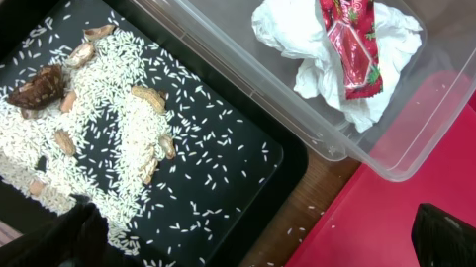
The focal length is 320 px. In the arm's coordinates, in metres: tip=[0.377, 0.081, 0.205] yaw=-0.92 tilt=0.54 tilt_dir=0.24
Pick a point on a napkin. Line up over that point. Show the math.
Napkin: at (309, 52)
Where the gripper would land: (205, 149)
Gap right in the image ≈ 0.086 m
Gap up in the image ≈ 0.089 m
Image right, in the arm's axes = (cos(yaw), sin(yaw)) = (cos(-0.92), sin(-0.92)) = (0.606, -0.796)
Image up, in the arm's axes = (-sin(yaw), cos(yaw)) = (0.796, 0.606)
Move = gap right × image right + gap up × image up = 0.086 × (0.606, -0.796) + 0.089 × (0.796, 0.606) = (0.123, -0.015) m
New position = tip + move = (0.377, 0.081) + (0.123, -0.015) = (0.500, 0.066) m
Distance to move = √(0.123² + (-0.015)²) = 0.124 m
Lined up to begin with (within 0.02 m)? 0.124 ≥ 0.02, so no
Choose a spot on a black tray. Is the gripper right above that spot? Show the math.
Black tray: at (220, 174)
Where the gripper would land: (205, 149)
Gap right in the image ≈ 0.015 m
Gap up in the image ≈ -0.024 m
Image right, in the arm's axes = (cos(yaw), sin(yaw)) = (cos(-0.92), sin(-0.92)) = (0.606, -0.796)
Image up, in the arm's axes = (-sin(yaw), cos(yaw)) = (0.796, 0.606)
Move = gap right × image right + gap up × image up = 0.015 × (0.606, -0.796) + (-0.024) × (0.796, 0.606) = (-0.010, -0.026) m
New position = tip + move = (0.377, 0.081) + (-0.010, -0.026) = (0.367, 0.055) m
Distance to move = √((-0.010)² + (-0.026)²) = 0.028 m
Lined up (within 0.02 m)? 0.028 ≥ 0.02, so no
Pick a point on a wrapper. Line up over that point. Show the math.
Wrapper: at (348, 12)
Where the gripper would land: (205, 149)
Gap right in the image ≈ 0.121 m
Gap up in the image ≈ 0.126 m
Image right, in the arm's axes = (cos(yaw), sin(yaw)) = (cos(-0.92), sin(-0.92)) = (0.606, -0.796)
Image up, in the arm's axes = (-sin(yaw), cos(yaw)) = (0.796, 0.606)
Move = gap right × image right + gap up × image up = 0.121 × (0.606, -0.796) + 0.126 × (0.796, 0.606) = (0.174, -0.020) m
New position = tip + move = (0.377, 0.081) + (0.174, -0.020) = (0.551, 0.061) m
Distance to move = √(0.174² + (-0.020)²) = 0.175 m
Lined up to begin with (within 0.02 m)? 0.175 ≥ 0.02, so no
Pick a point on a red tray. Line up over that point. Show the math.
Red tray: at (438, 195)
Where the gripper would land: (205, 149)
Gap right in the image ≈ 0.266 m
Gap up in the image ≈ -0.057 m
Image right, in the arm's axes = (cos(yaw), sin(yaw)) = (cos(-0.92), sin(-0.92)) = (0.606, -0.796)
Image up, in the arm's axes = (-sin(yaw), cos(yaw)) = (0.796, 0.606)
Move = gap right × image right + gap up × image up = 0.266 × (0.606, -0.796) + (-0.057) × (0.796, 0.606) = (0.116, -0.246) m
New position = tip + move = (0.377, 0.081) + (0.116, -0.246) = (0.493, -0.165) m
Distance to move = √(0.116² + (-0.246)²) = 0.272 m
Lined up to begin with (within 0.02 m)? 0.272 ≥ 0.02, so no
